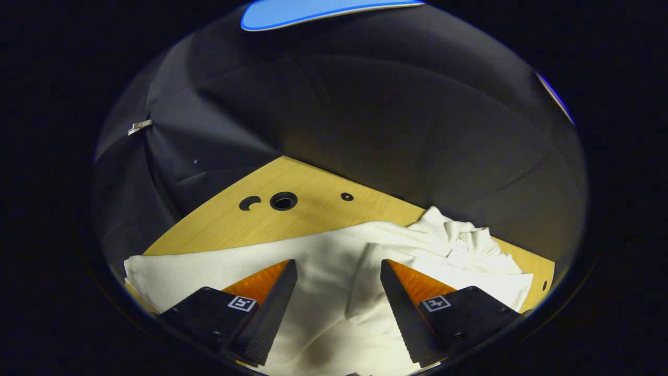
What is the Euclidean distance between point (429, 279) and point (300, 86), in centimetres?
30
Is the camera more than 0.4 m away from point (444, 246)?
No
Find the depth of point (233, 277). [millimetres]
176
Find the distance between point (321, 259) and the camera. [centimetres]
22
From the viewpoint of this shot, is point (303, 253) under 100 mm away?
No
